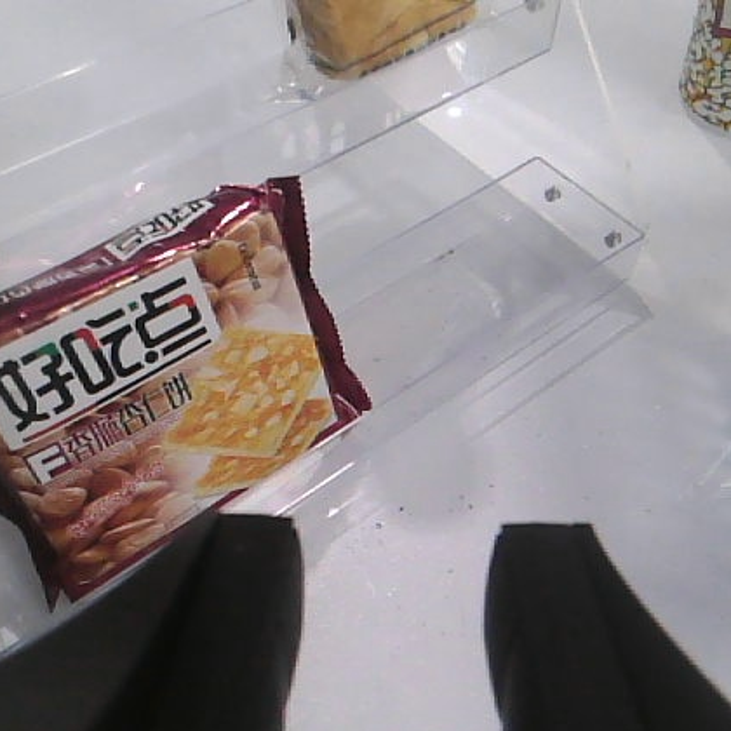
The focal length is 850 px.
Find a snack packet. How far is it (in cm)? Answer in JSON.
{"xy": [134, 383], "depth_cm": 29.3}
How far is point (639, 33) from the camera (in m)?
0.592
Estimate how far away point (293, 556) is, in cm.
10.8
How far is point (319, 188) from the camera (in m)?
0.496
